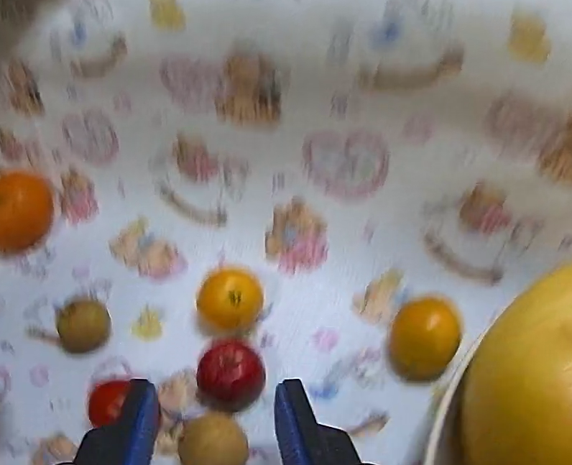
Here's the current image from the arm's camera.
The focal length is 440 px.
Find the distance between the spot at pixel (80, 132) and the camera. Roughly 8.2in from the viewpoint.
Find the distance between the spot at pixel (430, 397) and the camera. Roughly 6.1in from the viewpoint.
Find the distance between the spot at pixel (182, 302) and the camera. Roughly 7.6in from the viewpoint.
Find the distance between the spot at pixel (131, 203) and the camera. Roughly 8.8in from the viewpoint.
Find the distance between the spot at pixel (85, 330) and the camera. Roughly 6.5in from the viewpoint.
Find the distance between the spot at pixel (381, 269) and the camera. Roughly 7.6in from the viewpoint.
